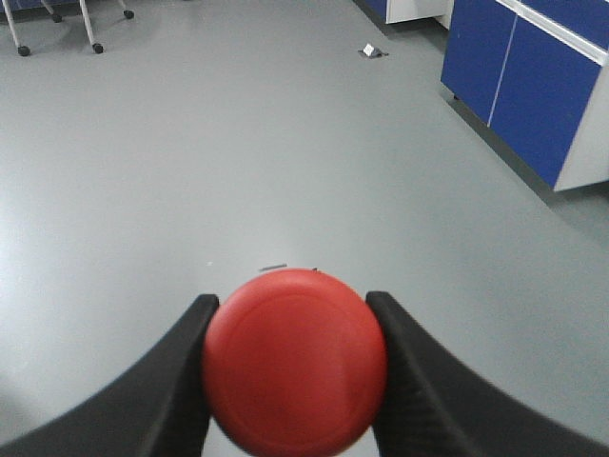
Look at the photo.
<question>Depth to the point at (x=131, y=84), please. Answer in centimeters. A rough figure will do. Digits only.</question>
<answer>255</answer>
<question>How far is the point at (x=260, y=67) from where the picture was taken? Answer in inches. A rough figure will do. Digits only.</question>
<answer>105</answer>
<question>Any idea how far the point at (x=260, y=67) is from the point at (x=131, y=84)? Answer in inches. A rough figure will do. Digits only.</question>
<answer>28</answer>
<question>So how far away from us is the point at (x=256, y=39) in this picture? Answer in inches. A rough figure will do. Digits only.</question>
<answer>116</answer>
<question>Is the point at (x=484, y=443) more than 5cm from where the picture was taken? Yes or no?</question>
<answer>yes</answer>
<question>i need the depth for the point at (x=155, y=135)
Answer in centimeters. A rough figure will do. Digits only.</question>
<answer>216</answer>
